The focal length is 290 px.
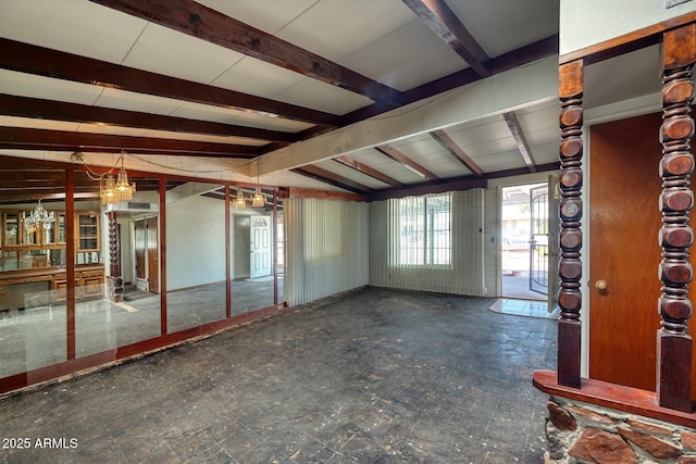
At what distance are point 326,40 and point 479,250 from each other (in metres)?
5.43

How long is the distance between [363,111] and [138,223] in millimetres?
5272

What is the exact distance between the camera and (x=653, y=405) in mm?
1206

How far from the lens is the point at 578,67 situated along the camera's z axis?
4.60 ft

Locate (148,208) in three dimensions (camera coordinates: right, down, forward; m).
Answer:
(-3.52, -0.42, 5.17)

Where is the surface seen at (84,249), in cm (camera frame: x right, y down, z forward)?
(-326, 21, 362)

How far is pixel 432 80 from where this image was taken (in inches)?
108

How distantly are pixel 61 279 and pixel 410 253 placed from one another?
20.3ft

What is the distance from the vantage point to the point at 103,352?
3.41 meters

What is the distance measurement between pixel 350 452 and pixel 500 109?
2.87 m

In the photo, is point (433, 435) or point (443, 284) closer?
point (433, 435)

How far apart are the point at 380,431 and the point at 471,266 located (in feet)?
16.0

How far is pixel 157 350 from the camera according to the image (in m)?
3.76

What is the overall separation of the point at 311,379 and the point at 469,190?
5.14 metres

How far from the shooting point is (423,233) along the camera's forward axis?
23.0 feet

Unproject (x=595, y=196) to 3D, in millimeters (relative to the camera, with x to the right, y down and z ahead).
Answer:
(1908, -277, 2258)

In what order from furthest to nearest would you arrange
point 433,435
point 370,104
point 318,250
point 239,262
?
point 239,262, point 318,250, point 370,104, point 433,435

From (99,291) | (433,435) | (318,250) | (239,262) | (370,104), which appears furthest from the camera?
(239,262)

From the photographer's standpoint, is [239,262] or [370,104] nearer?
[370,104]

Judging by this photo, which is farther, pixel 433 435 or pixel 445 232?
pixel 445 232

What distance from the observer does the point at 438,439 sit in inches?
82.2

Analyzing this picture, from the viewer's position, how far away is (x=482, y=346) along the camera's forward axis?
12.3ft

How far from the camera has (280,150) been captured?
4461 mm
